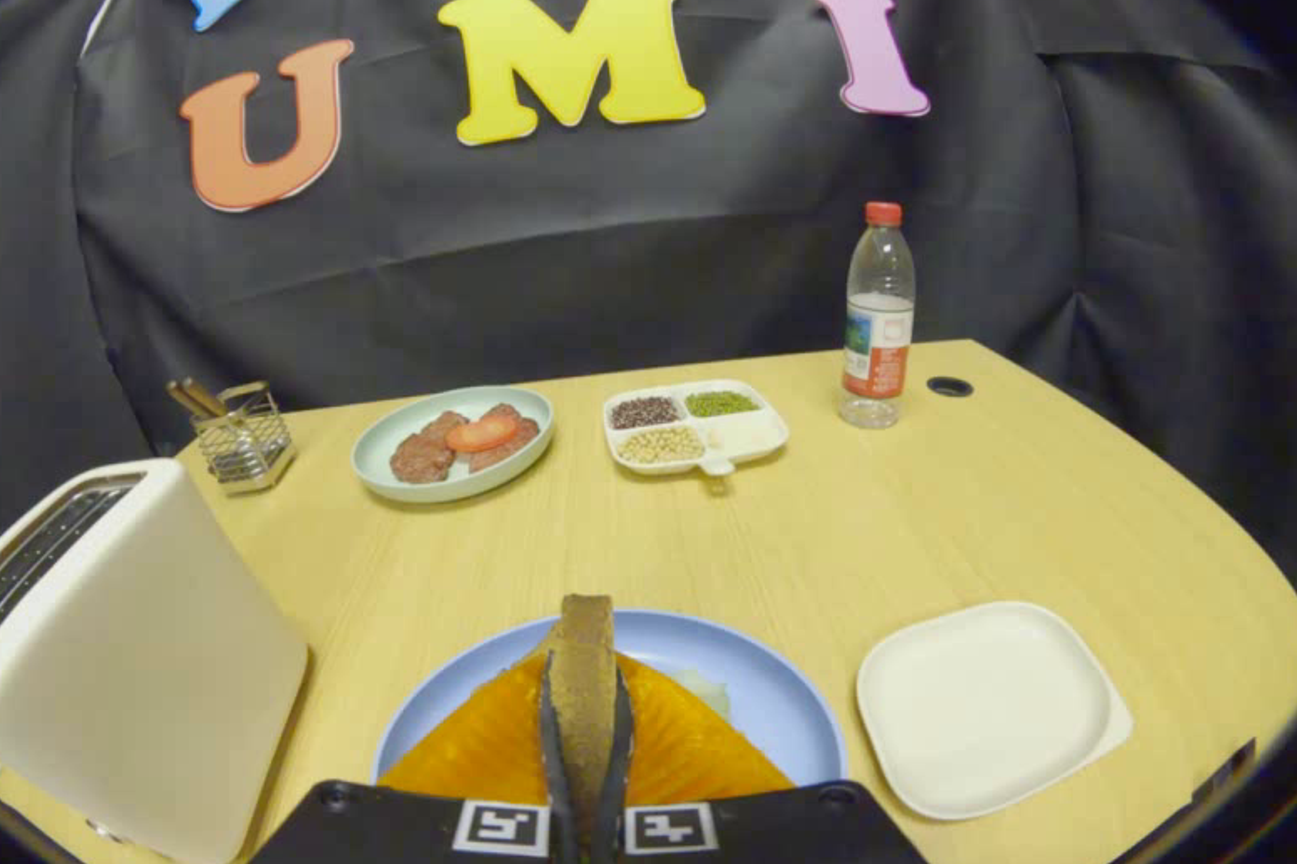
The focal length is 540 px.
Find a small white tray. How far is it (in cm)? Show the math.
Position in the image: (750, 434)
Endpoints: (606, 440), (782, 420)
Apparent size = √((782 − 606)² + (440 − 420)²) = 177 px
Real size ≈ 16.8 cm
Distance = focal length × real size ÷ apparent size = 540 × 16.8 ÷ 177 = 51.3 cm
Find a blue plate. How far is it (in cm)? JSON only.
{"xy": [780, 710], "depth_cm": 20.7}
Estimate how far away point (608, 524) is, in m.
0.392
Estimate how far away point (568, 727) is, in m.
0.098
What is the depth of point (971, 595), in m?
0.260
